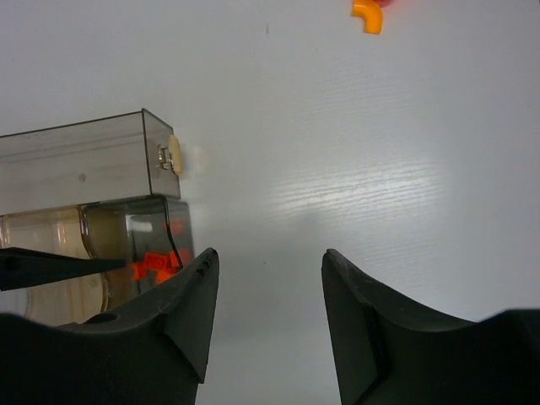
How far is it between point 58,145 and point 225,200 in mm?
202

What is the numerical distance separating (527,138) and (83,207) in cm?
42.6

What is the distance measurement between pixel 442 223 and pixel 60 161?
41.4 centimetres

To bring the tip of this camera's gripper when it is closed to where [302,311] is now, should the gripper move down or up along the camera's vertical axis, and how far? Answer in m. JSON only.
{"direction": "down", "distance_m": 0.086}

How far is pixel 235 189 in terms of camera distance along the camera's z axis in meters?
0.348

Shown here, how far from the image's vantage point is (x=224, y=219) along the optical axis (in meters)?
0.349

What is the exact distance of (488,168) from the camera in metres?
0.324

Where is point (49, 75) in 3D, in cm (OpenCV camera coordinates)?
(-25.5, -14.7, 37.2)

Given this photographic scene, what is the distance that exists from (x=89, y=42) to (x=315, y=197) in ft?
1.005

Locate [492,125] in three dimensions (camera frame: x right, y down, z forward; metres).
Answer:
(0.216, -0.079, 0.325)

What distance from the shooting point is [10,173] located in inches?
14.70

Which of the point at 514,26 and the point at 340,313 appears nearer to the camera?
the point at 340,313

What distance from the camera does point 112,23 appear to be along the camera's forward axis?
367 millimetres

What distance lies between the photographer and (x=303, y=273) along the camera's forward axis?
33.9 cm

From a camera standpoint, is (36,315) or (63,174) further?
(63,174)

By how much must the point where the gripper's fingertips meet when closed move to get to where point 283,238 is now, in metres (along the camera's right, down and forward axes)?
(0.011, 0.011, 0.193)

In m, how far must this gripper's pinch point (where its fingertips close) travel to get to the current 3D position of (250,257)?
0.200

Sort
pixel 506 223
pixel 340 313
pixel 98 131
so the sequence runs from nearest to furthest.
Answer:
pixel 340 313 < pixel 506 223 < pixel 98 131

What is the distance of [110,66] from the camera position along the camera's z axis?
36.6cm

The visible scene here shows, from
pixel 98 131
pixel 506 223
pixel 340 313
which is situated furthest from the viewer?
pixel 98 131

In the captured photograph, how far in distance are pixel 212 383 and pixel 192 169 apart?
8.91 inches

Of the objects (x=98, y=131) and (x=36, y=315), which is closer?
(x=36, y=315)

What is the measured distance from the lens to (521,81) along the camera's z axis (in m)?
0.324

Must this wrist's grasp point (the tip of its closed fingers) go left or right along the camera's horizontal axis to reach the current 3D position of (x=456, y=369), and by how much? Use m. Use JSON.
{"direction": "right", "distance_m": 0.028}

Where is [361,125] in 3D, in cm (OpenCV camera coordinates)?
(8.9, -8.1, 33.7)

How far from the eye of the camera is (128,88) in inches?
14.29

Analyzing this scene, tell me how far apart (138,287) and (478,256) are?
13.75 inches
